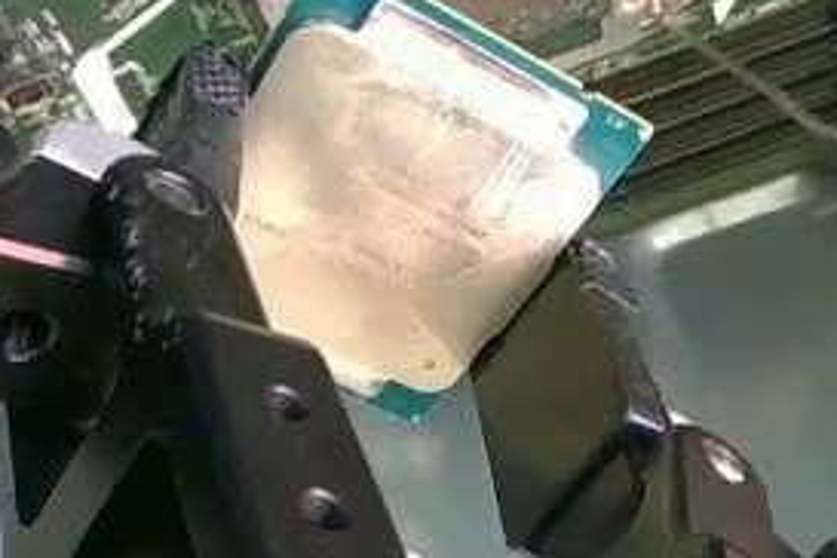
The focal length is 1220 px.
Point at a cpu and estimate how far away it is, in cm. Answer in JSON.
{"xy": [403, 197], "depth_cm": 14.3}
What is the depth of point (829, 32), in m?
0.298
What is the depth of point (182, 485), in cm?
8.3
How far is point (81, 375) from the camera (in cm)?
10.9
